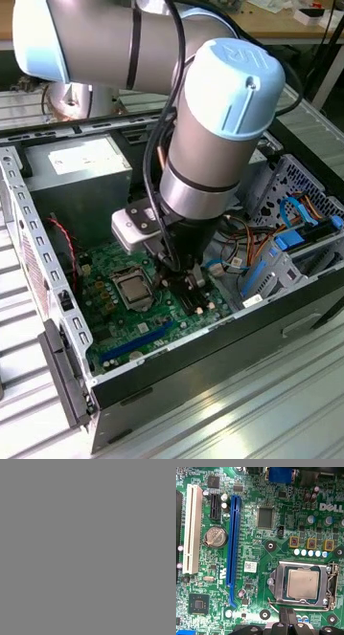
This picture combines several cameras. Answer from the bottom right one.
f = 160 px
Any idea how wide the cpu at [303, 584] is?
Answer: 3.2 centimeters
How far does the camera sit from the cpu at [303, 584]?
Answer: 16.9 centimeters
